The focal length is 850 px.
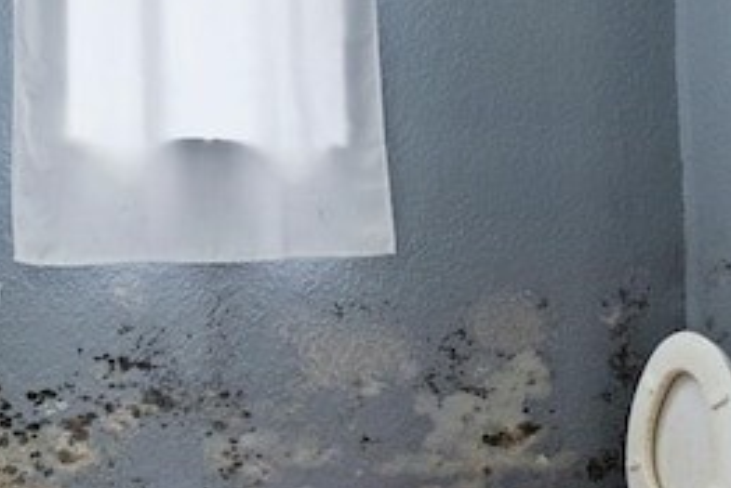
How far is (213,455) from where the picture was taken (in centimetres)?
166

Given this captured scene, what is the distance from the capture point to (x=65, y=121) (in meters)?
1.58

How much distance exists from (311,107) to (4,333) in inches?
27.6

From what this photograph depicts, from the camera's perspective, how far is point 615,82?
1909 millimetres

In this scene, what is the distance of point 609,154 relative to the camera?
1893 mm

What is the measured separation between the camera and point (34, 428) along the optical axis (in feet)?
5.20

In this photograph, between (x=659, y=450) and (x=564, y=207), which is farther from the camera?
(x=564, y=207)

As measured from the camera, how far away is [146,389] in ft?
5.36

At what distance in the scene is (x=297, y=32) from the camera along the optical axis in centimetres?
168

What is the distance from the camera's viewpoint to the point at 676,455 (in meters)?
1.48

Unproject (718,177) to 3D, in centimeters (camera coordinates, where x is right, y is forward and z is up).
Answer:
(77, 182, 14)

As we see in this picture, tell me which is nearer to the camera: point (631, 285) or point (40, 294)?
point (40, 294)

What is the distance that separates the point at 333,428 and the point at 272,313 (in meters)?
0.26

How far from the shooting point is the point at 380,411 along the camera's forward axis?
173cm

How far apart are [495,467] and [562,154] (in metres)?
0.70

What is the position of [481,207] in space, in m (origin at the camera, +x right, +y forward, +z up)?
(0.25, 1.81, 0.07)

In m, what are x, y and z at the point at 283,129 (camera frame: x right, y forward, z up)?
(-0.15, 1.66, 0.21)

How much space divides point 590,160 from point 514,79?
0.25 m

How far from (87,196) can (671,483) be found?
118cm

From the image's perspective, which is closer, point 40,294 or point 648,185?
point 40,294

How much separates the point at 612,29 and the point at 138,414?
1.31 meters
